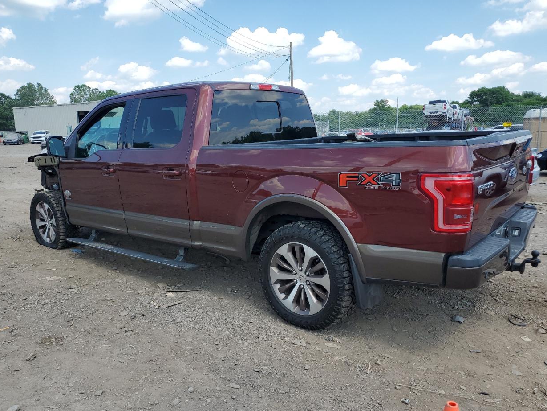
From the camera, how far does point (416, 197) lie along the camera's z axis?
277 centimetres

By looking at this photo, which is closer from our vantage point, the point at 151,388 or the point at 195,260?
the point at 151,388

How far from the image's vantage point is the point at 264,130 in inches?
179

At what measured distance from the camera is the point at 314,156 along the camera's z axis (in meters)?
3.26

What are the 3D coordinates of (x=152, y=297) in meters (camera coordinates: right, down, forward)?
(-1.16, 0.89, 4.22)

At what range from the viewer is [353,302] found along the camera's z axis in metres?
3.35

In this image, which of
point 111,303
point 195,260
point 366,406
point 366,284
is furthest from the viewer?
point 195,260

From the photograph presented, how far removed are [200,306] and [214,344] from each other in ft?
2.40

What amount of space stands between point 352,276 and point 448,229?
2.62 ft

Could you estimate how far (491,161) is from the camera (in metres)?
2.98

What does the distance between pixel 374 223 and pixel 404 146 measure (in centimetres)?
56

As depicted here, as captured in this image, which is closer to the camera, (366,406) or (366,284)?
(366,406)

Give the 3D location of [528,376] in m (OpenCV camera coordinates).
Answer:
(1.63, 1.09, 2.82)

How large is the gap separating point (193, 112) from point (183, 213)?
94 centimetres

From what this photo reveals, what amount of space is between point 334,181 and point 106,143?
2.96 m

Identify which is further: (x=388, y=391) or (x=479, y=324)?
(x=479, y=324)

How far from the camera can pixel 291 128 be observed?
16.1 feet

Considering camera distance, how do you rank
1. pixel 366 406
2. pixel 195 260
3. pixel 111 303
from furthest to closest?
pixel 195 260 > pixel 111 303 > pixel 366 406

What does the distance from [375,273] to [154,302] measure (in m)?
2.16

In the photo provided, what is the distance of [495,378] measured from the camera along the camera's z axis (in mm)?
2801

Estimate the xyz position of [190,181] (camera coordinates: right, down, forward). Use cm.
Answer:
(-76, -22, 400)

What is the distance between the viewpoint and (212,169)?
12.7 feet

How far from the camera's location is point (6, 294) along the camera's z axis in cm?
431
